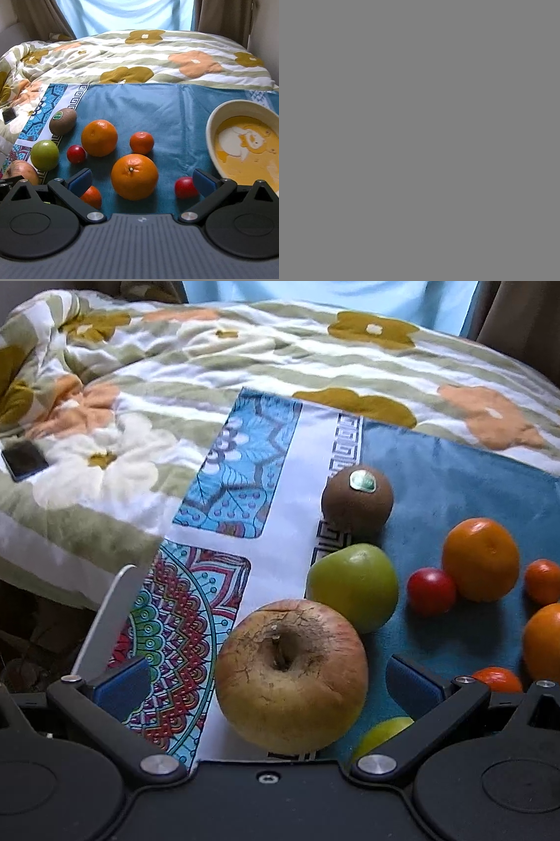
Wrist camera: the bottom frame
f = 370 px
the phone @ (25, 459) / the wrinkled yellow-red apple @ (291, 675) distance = 72.6 centimeters.
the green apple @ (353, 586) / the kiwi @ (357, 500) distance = 7.4 centimeters.
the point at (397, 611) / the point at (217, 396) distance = 66.2 centimeters.
